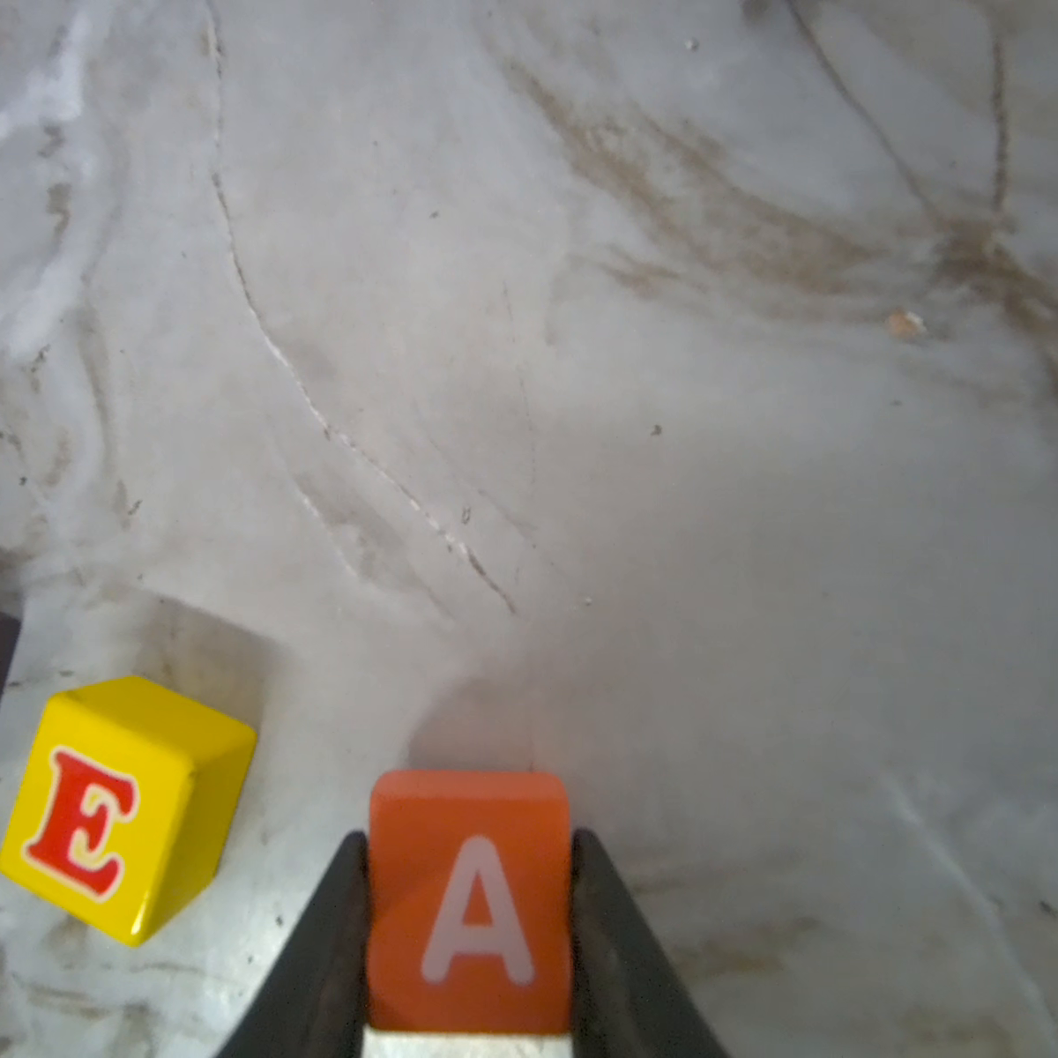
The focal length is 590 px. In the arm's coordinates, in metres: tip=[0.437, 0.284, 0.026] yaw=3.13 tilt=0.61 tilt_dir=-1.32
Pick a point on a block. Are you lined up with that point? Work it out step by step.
Block: at (467, 905)
Where the gripper would land if lowered vertically: (474, 862)
Offset right in the image ~ 0.001 m
Offset up in the image ~ -0.001 m
Image right, in the arm's axes = (cos(yaw), sin(yaw)) = (cos(3.13), sin(3.13)) = (-1.000, 0.012)
Image up, in the arm's axes = (-sin(yaw), cos(yaw)) = (-0.012, -1.000)
Move = offset right * image right + offset up * image up = 0.001 * (-1.000, 0.012) + (-0.001) * (-0.012, -1.000) = (-0.001, 0.001) m
Goal = tip + move = (0.437, 0.284) + (-0.001, 0.001) = (0.436, 0.285) m
Distance to move = sqrt((-0.001)**2 + 0.001**2) = 0.001 m
Lined up (within 0.02 m)? 0.001 < 0.02, so yes
